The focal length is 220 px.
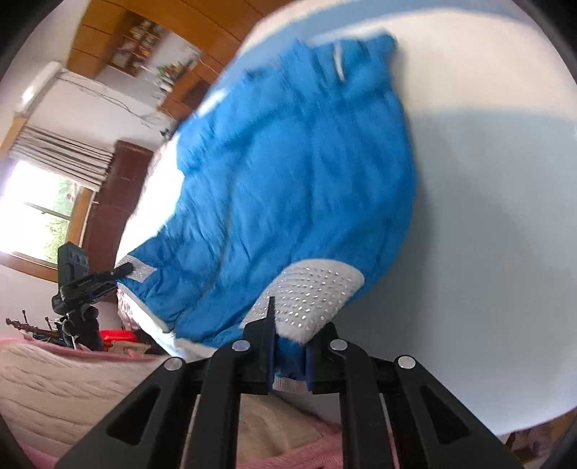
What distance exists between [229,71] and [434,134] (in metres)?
0.775

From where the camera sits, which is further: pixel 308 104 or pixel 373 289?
pixel 308 104

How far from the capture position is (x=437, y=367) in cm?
13.2

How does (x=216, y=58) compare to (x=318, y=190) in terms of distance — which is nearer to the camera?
(x=318, y=190)

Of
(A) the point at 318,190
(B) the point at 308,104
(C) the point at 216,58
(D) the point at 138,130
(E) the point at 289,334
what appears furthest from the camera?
(D) the point at 138,130

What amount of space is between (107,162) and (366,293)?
2767mm

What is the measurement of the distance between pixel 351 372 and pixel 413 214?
0.527ft

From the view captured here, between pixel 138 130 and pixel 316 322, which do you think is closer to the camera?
pixel 316 322

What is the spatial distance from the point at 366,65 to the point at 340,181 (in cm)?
18.2

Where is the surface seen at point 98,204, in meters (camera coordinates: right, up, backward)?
(-2.007, 0.429, -1.715)

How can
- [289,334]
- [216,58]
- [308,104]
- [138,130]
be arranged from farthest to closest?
1. [138,130]
2. [216,58]
3. [308,104]
4. [289,334]

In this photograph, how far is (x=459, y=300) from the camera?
137 millimetres

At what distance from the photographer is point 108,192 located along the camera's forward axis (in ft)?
5.864

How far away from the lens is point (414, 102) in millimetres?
192

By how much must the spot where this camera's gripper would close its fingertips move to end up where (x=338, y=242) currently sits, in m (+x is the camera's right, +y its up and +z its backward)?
(0.042, 0.038, -0.055)

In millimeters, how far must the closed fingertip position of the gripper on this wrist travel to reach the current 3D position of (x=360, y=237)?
87

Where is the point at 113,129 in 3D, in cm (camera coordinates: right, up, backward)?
(-212.5, 140.8, -181.8)

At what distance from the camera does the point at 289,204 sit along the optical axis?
0.237m

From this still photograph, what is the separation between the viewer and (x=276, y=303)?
0.115 metres

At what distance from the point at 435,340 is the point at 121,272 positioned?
0.424 m

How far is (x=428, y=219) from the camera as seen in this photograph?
16.8cm

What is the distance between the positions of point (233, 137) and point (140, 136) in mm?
2753

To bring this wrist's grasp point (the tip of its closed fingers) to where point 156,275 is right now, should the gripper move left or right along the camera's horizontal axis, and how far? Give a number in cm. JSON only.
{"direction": "left", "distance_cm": 20.1}

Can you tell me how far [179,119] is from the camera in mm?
2475

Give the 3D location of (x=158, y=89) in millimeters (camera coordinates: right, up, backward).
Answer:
(-1788, 2149, -2142)

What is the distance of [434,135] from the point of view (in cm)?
17.5

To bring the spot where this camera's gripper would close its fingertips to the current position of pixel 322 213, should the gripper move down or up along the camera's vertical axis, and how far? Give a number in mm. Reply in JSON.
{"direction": "up", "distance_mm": 66}
